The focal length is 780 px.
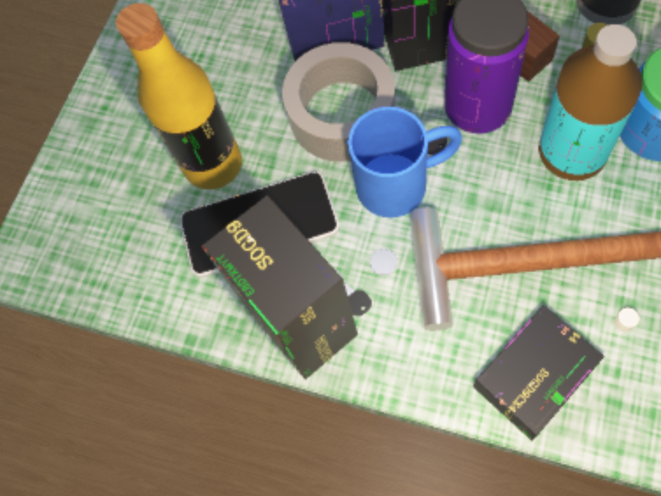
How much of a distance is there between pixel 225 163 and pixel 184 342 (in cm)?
16.9

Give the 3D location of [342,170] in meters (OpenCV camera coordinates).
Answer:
(0.012, -0.076, 0.767)

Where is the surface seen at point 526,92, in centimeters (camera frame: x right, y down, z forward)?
(20.1, -16.0, 77.8)

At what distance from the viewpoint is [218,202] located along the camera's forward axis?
2.491 ft

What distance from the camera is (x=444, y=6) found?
714 millimetres

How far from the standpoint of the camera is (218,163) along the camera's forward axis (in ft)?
2.407

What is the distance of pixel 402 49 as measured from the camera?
30.20 inches

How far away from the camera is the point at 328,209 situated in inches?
29.33

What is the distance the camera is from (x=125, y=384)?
1.652 meters

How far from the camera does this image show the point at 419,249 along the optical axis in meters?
0.705

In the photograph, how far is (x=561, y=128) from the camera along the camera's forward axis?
0.670m

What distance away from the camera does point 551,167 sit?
0.736 m

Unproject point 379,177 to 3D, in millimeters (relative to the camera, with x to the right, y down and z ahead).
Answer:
(42, -60, 664)

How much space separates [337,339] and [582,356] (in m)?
0.207

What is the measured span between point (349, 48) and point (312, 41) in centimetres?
4.1
